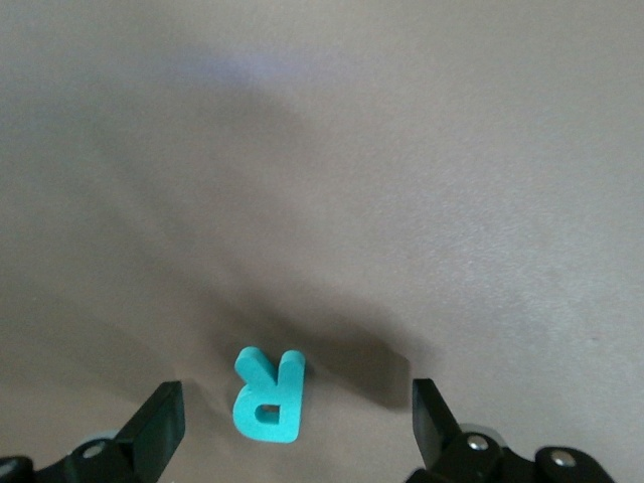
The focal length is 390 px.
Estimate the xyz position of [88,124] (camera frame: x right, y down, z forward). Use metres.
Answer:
(-0.088, -0.045, 0.144)

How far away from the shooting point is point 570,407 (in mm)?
158

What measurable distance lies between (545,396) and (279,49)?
6.74 inches

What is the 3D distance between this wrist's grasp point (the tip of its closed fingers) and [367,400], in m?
0.030

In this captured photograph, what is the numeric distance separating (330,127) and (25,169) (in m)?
0.117

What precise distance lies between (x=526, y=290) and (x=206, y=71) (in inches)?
5.79

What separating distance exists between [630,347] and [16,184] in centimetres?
24.9

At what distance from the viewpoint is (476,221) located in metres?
0.148

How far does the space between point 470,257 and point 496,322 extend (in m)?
0.029

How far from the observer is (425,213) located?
0.484ft

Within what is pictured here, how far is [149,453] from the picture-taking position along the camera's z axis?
4.71 inches

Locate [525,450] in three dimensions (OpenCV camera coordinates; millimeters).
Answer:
(84, 86, 160)

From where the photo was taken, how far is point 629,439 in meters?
0.159

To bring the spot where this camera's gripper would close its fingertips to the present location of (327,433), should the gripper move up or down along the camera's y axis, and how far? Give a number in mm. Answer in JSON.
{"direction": "down", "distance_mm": 18}

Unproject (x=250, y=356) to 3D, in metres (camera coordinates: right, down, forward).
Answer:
(-0.027, 0.042, 0.144)

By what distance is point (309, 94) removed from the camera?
0.468ft

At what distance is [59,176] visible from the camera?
147 millimetres

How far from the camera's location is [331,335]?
15.4 cm

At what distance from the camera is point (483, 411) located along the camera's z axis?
0.517 feet

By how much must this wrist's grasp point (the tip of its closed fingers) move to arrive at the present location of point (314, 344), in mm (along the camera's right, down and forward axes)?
(7, -20, -10)

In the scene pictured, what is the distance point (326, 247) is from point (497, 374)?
0.283ft

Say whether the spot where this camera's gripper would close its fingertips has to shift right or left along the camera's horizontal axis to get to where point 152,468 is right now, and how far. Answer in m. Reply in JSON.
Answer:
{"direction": "left", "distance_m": 0.043}
